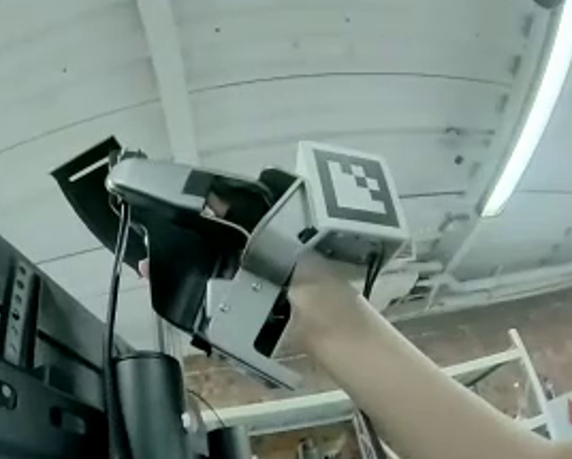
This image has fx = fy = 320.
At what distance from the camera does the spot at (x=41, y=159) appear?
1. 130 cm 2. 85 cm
1
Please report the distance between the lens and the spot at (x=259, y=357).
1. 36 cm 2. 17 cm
2
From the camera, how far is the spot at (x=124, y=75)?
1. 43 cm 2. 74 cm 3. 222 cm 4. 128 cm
4
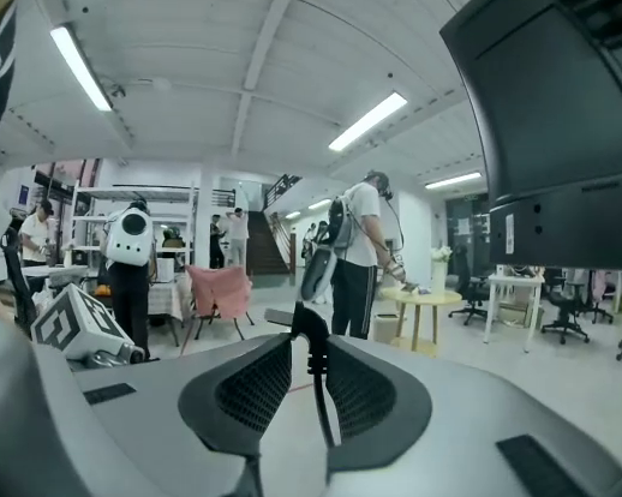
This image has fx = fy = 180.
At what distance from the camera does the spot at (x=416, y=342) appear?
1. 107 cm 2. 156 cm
1
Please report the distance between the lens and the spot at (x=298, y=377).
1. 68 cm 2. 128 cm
2
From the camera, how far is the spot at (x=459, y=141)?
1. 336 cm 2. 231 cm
2
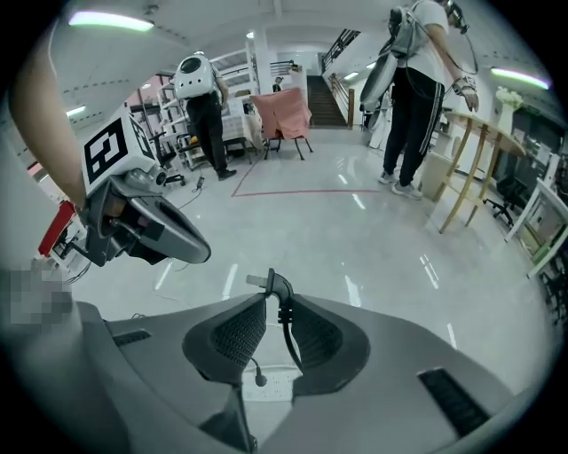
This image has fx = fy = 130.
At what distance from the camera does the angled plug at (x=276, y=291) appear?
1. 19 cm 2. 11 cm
2
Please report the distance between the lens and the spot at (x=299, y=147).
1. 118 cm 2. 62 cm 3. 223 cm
3
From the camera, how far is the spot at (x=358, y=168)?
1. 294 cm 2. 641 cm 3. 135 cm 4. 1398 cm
3
